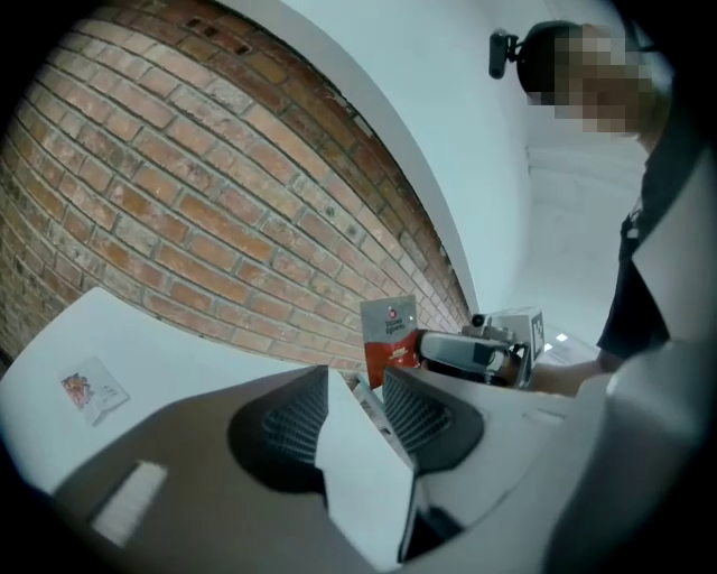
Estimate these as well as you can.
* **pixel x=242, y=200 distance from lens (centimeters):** 29
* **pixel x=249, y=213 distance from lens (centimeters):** 31
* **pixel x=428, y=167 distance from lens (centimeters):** 35
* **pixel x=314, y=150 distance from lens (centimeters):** 33
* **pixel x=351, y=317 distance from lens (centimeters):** 58
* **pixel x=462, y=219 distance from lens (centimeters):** 50
